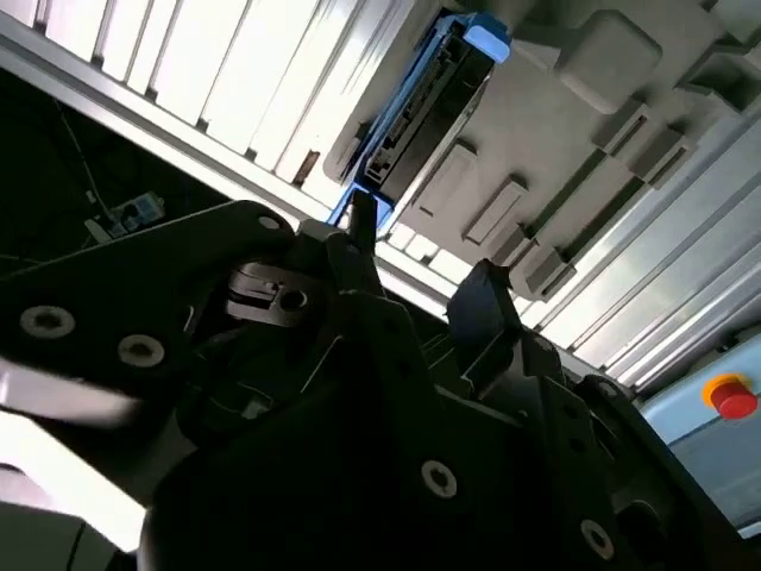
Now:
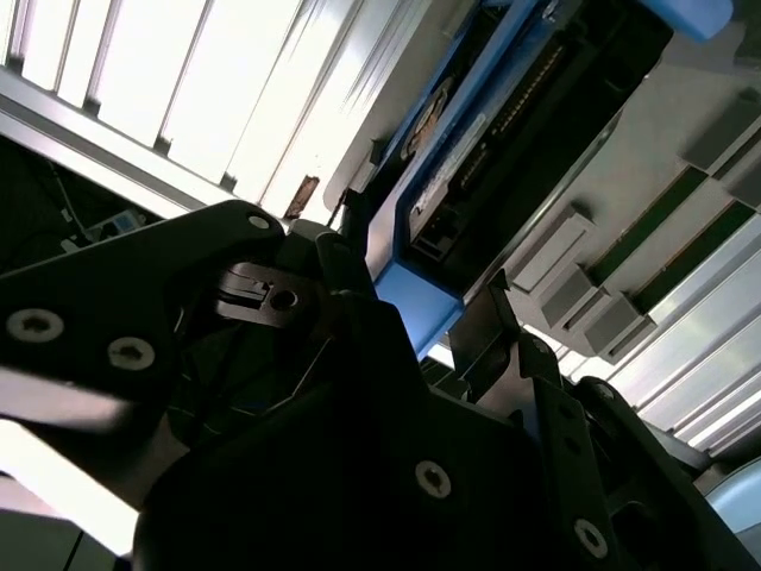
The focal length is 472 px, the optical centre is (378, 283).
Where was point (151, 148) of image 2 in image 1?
[193, 126]
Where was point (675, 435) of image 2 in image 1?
[607, 373]
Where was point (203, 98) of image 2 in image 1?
[234, 89]
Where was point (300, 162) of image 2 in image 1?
[306, 139]
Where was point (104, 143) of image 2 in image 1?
[157, 121]
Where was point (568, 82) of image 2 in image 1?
[444, 82]
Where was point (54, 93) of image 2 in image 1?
[124, 83]
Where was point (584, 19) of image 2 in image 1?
[449, 50]
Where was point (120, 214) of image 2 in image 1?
[141, 197]
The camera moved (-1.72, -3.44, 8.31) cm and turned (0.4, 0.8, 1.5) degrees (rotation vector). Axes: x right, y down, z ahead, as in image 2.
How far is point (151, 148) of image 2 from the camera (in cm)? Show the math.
In image 1: (193, 126)
Lens distortion: small
Corrected for the turn = (193, 126) rotated by (-0.4, -0.8, -1.5) degrees = (182, 134)
Parallax in x = 182 - 151 = 31 px
Pixels from centre = 182 - 378 = -196 px
Depth = (focal length * move right - pixels from centre * move ahead) / parallax = (472 * (-1.72) - (-196) * 8.31) / 31 = (-811.84 - (-1628.76)) / 31 = 816.92 / 31 = 26.4 cm
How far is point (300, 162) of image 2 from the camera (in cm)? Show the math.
In image 1: (306, 139)
Lens distortion: small
Corrected for the turn = (306, 139) rotated by (-0.4, -0.8, -1.5) degrees = (296, 144)
Parallax in y = 144 - 162 = -18 px
Pixels from centre = 144 - 283 = -139 px
Depth = (focal length * move down - pixels from centre * move ahead) / parallax = (472 * (-3.44) - (-139) * 8.31) / (-18) = (-1623.68 - (-1155.09)) / (-18) = -468.59 / (-18) = 26.0 cm
